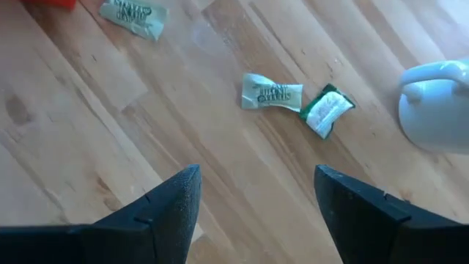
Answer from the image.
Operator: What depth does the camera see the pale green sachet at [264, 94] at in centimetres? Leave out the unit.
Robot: 23.4
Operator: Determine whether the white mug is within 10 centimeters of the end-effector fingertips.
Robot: No
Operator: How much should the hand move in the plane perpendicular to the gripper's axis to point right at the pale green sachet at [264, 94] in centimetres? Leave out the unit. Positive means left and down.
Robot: (-1.5, -0.9)
